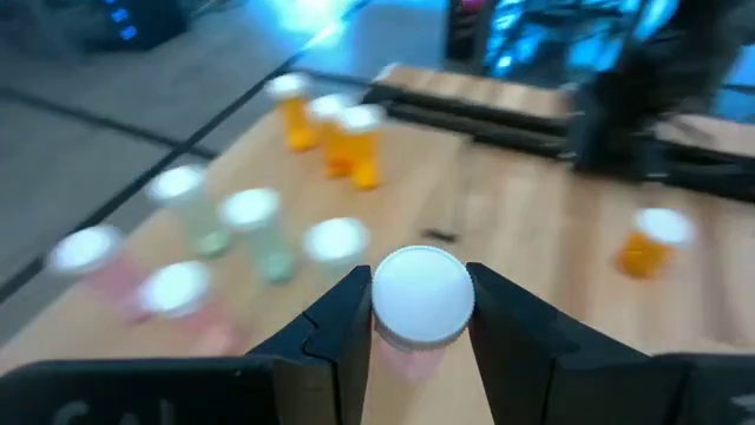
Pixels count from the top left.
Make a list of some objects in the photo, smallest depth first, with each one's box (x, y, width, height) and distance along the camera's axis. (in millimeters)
1. green bottle with white cap: [221, 188, 74, 95], 203 mm
2. green bottle with white cap: [147, 165, 83, 91], 218 mm

